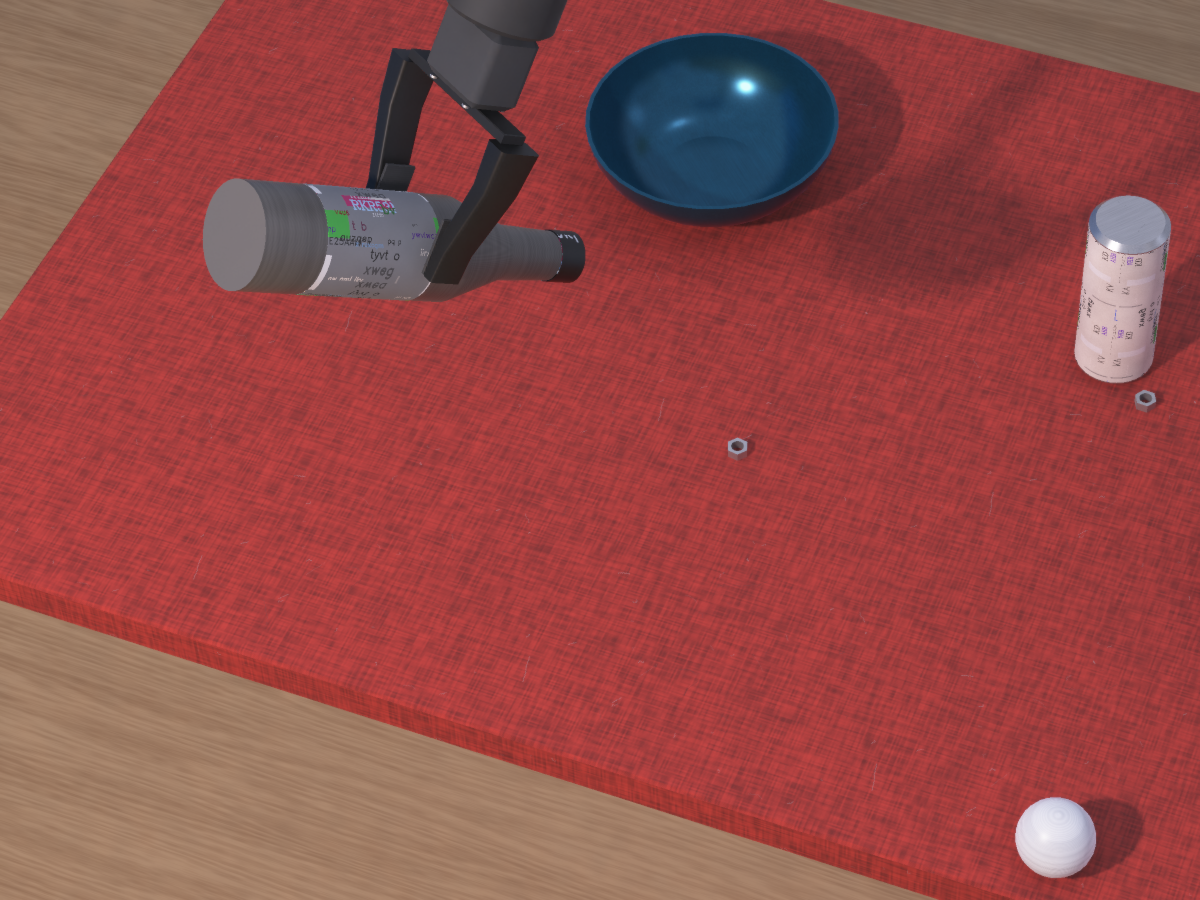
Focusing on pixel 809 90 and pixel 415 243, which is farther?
pixel 809 90

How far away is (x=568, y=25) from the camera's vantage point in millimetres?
2513

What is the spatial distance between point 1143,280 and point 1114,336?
0.055 meters

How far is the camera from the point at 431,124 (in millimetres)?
2449

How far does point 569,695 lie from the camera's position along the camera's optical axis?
210.9cm

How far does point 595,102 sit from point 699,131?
89 mm

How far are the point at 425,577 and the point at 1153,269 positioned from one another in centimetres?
51.4

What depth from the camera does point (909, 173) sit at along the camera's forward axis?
7.873ft

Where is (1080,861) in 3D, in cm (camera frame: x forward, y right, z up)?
(198.3, 28.4, -24.4)

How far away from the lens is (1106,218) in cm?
217.8

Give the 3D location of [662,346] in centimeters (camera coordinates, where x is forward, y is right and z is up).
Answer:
(229.9, 4.3, 7.1)

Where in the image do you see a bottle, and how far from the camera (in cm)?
(362,243), 179.8 cm

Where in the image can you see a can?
(1122, 288)

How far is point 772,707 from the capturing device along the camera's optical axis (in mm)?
2098

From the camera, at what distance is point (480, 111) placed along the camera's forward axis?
1.795 meters

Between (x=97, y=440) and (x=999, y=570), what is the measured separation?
2.004 ft

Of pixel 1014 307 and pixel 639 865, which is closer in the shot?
pixel 1014 307

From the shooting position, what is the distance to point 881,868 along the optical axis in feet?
6.673

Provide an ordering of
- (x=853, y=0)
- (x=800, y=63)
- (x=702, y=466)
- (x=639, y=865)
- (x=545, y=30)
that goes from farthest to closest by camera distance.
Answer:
(x=853, y=0), (x=639, y=865), (x=800, y=63), (x=702, y=466), (x=545, y=30)
